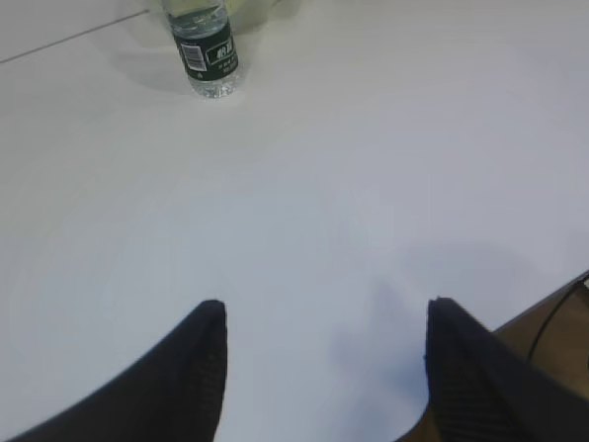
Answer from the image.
<question>For alignment with the bottle at (194, 8), would you move the gripper left or right?</question>
<answer>left</answer>
<question>How far must you still advance to be level with the bottle at (194, 8) in m? Digits only.</question>
<answer>0.401</answer>
<question>Would the jaws have to travel up or down in the wrist-cam image to be aimed directly at the bottle at (194, 8)?</question>
<answer>up</answer>
